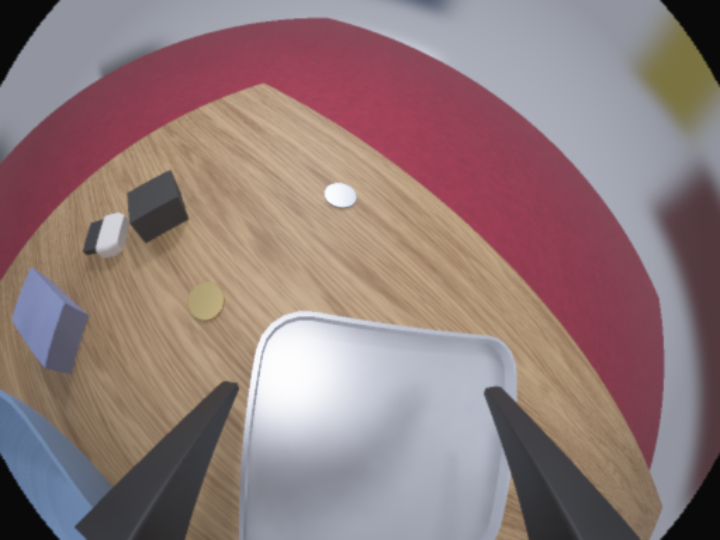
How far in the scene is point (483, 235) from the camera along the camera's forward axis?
1.283 metres

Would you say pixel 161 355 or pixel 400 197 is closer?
pixel 161 355

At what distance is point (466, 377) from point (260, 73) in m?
2.464

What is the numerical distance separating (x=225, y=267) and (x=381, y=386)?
0.325 ft

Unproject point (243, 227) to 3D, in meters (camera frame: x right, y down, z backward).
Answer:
(-0.066, -0.024, -0.132)

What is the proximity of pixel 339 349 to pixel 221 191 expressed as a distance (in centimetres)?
12.0

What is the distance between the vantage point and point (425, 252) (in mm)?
154

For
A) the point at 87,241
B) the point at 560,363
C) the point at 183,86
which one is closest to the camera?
the point at 87,241

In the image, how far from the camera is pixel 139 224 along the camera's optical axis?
0.098m

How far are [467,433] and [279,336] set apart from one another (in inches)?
4.41

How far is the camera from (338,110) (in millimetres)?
1493

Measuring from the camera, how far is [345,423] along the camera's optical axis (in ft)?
0.325

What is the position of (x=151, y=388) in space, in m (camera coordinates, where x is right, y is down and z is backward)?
(-0.102, 0.058, -0.083)

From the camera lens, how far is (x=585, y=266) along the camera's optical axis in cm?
154.1

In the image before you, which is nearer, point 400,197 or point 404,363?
point 404,363

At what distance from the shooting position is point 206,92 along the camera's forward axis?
1345mm

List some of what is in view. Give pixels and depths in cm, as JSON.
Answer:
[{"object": "block", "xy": [156, 207], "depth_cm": 10.0}, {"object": "plug", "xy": [107, 235], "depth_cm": 9.4}, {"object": "coin", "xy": [206, 301], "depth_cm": 10.7}, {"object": "tray", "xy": [373, 433], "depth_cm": 9.9}]

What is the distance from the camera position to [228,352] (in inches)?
4.04
